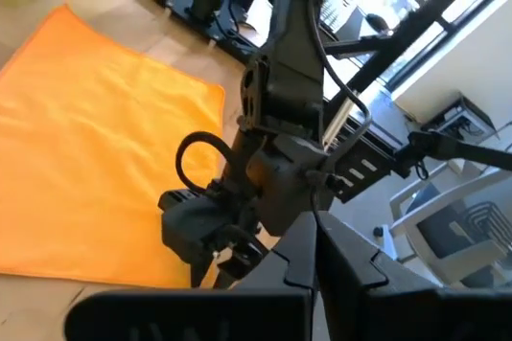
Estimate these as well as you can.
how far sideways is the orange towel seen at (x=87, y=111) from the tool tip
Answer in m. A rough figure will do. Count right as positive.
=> -0.28
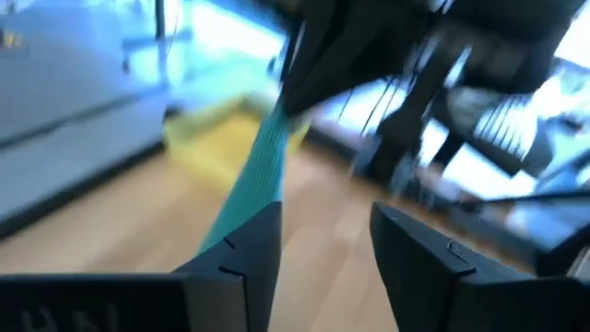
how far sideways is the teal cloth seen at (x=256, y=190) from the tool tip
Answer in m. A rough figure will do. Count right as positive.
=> -0.03
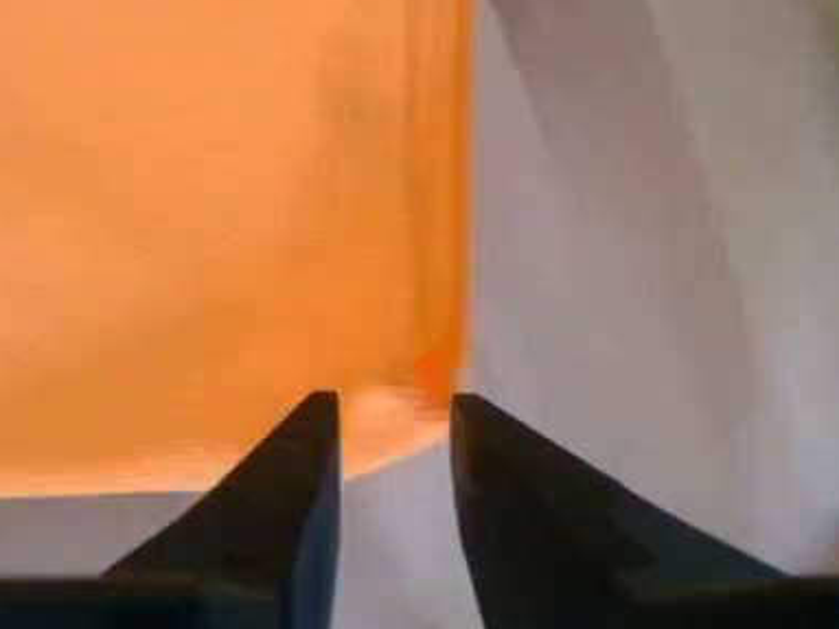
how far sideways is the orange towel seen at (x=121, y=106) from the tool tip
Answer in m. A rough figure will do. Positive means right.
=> -0.06
